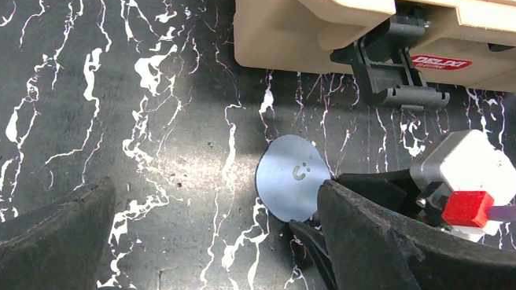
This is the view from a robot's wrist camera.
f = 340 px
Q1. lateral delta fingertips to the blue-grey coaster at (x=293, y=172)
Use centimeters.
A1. Just about 7.6cm right.

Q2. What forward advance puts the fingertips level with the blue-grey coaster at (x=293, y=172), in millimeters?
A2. 120mm along the approach axis.

